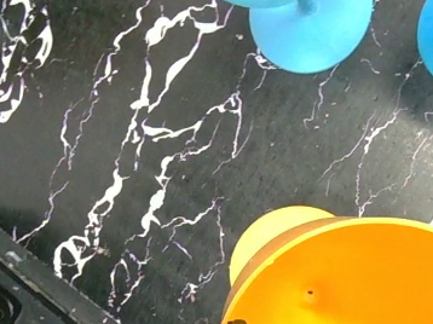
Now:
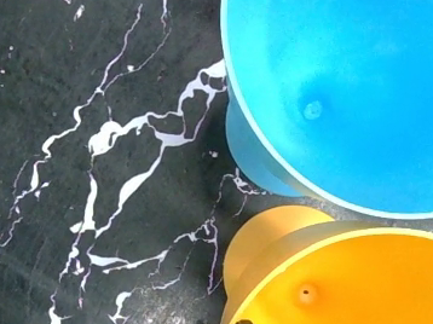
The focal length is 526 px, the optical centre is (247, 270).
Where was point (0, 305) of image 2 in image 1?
[81, 167]
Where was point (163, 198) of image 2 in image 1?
[200, 77]
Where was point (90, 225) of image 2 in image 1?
[145, 102]
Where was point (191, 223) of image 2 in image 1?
[221, 96]
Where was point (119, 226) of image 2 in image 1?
[165, 102]
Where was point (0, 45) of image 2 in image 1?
out of view
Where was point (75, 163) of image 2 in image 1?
[136, 53]
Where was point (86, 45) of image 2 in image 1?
out of view
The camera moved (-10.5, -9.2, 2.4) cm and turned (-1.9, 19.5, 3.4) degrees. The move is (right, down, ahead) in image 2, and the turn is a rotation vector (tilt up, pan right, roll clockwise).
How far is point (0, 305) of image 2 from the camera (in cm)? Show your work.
Same point in image 1: (81, 167)
Lens distortion: small
Corrected for the turn = (81, 167) rotated by (1.9, -19.5, -3.4) degrees = (-160, 145)
Shift in x = -160 − 0 = -160 px
Pixels from centre = -160 − 247 = -407 px
Depth = (focal length × move right − pixels from centre × move ahead) ÷ shift = (526 × (-10.5) − (-407) × 2.4) ÷ (-160) = (-5523 − (-976.8)) ÷ (-160) = -4546.2 ÷ (-160) = 28.4 cm
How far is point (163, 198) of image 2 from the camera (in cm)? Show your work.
Same point in image 1: (200, 77)
Lens distortion: small
Corrected for the turn = (200, 77) rotated by (1.9, -19.5, -3.4) degrees = (-10, 45)
Shift in x = -10 − 163 = -173 px
Pixels from centre = -10 − 247 = -257 px
Depth = (focal length × move right − pixels from centre × move ahead) ÷ shift = (526 × (-10.5) − (-257) × 2.4) ÷ (-173) = (-5523 − (-616.8)) ÷ (-173) = -4906.2 ÷ (-173) = 28.4 cm
